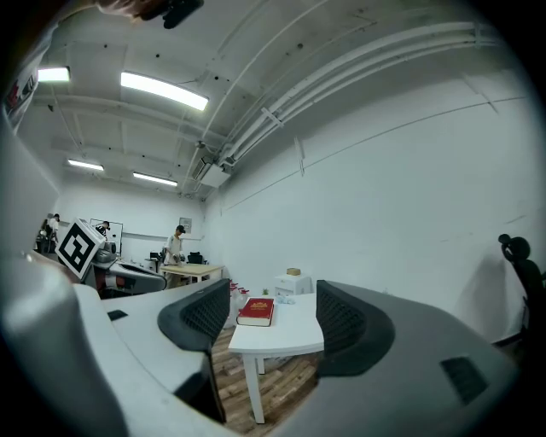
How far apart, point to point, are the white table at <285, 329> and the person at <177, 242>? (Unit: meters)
2.98 metres.
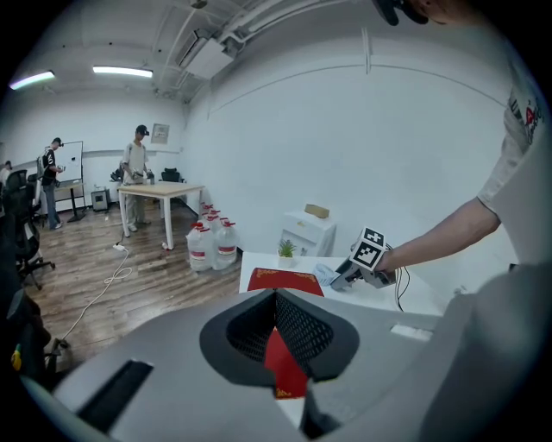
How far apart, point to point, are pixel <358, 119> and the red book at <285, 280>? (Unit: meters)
1.09 metres.
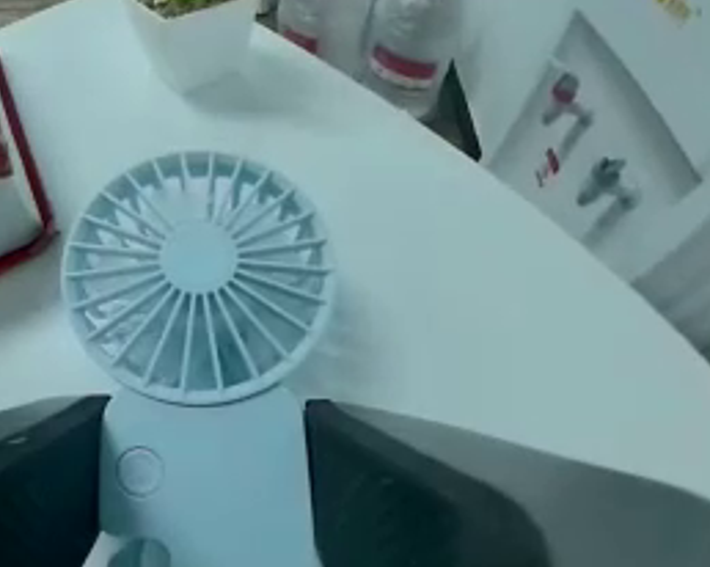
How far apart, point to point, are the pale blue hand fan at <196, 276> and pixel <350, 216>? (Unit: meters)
0.08 metres.
